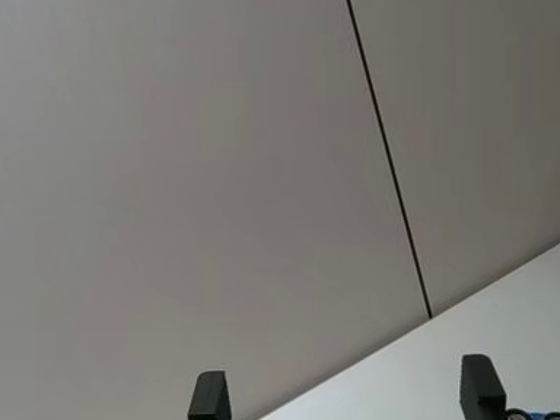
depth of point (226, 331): 524mm
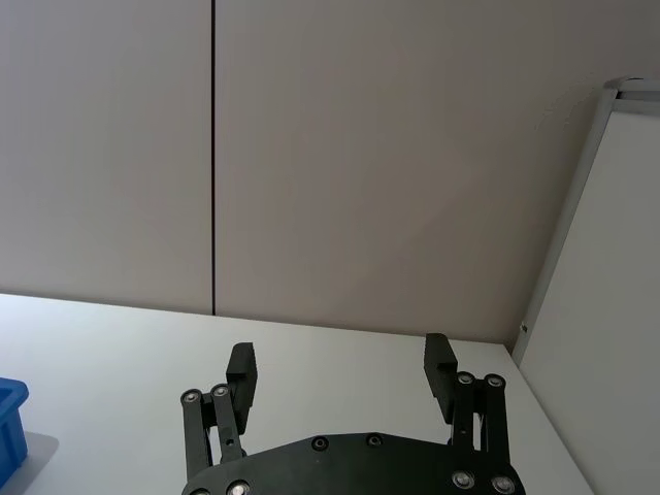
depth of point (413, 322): 581mm
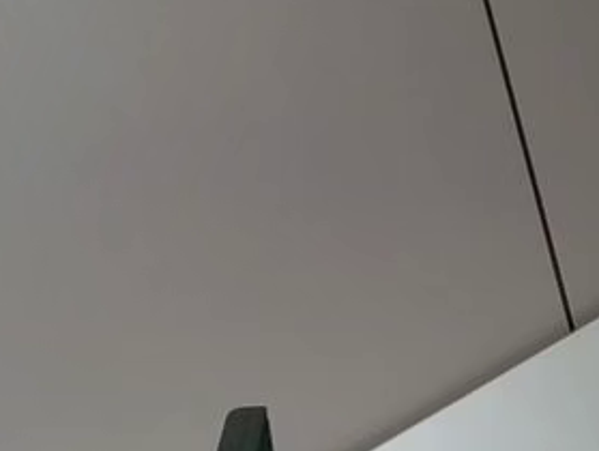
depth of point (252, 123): 492mm
